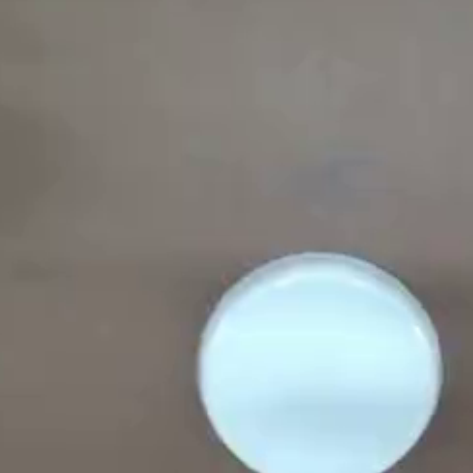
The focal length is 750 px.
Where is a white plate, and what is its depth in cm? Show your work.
Pixel: (320, 371)
Opposite edges: (198, 371), (441, 371)
Size in the image = 441 - 198 = 243 px
Real size ~ 17.5 cm
Depth = focal length * real size / size in the image = 750 * 17.5 / 243 = 54.0 cm
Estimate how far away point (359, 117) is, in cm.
53.1
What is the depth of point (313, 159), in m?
0.538
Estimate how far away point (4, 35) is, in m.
0.524
